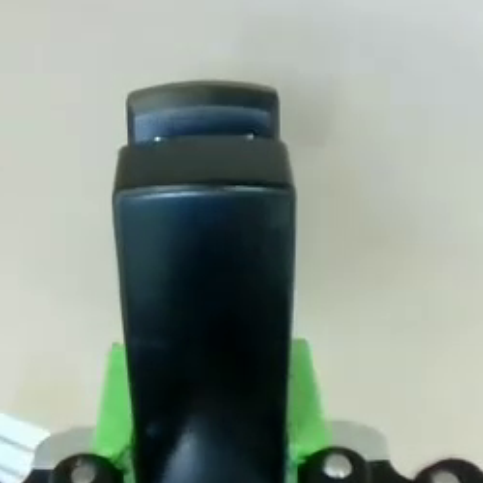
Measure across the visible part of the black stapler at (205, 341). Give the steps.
Real size ≈ 2.6 cm
Endpoints: (124, 341), (290, 341)
Apparent size = 290 - 124 = 166 px
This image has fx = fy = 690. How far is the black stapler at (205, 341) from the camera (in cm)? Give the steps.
Depth = focal length * real size / apparent size = 690 * 2.6 / 166 = 10.8 cm
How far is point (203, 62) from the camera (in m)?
0.275
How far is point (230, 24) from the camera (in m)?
0.269
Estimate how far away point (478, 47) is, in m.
0.251
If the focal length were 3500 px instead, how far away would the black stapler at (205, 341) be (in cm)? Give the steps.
Depth = focal length * real size / apparent size = 3500 * 2.6 / 166 = 54.8 cm
